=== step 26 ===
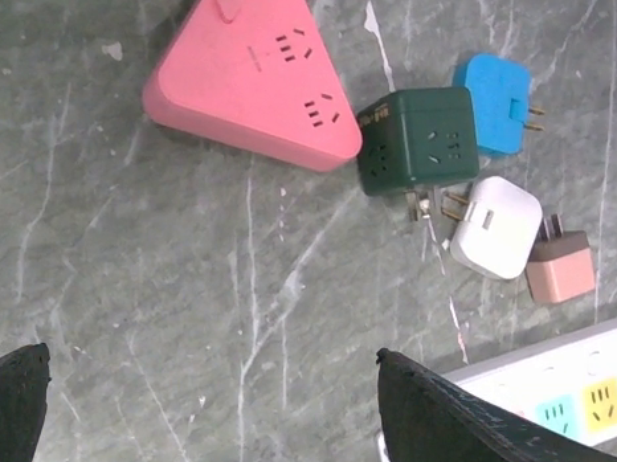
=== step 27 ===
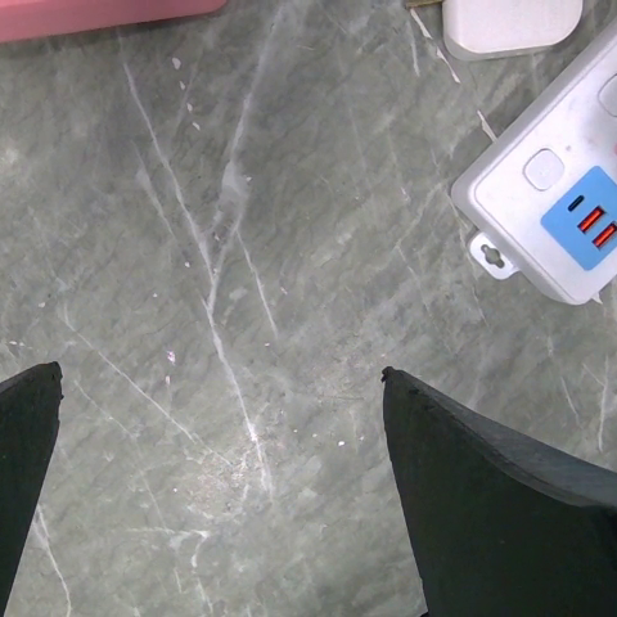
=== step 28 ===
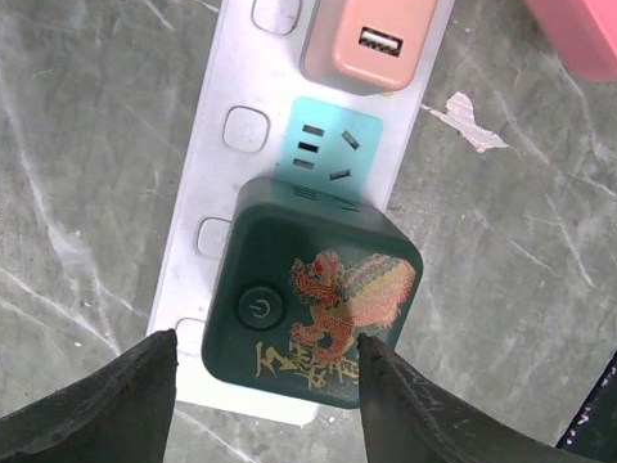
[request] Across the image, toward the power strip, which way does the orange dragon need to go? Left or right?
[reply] left
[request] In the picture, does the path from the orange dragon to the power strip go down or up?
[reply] up
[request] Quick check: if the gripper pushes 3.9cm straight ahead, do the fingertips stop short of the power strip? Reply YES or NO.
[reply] YES
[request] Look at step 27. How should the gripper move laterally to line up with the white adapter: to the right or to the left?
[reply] right
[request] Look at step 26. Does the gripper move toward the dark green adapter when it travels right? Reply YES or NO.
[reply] YES
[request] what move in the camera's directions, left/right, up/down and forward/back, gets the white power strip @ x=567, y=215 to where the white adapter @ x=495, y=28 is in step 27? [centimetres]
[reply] left: 3.2cm, up: 8.1cm, back: 0.1cm
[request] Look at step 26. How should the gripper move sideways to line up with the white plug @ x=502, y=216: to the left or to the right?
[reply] right
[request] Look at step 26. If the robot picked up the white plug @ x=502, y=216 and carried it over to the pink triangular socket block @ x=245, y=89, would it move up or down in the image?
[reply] up
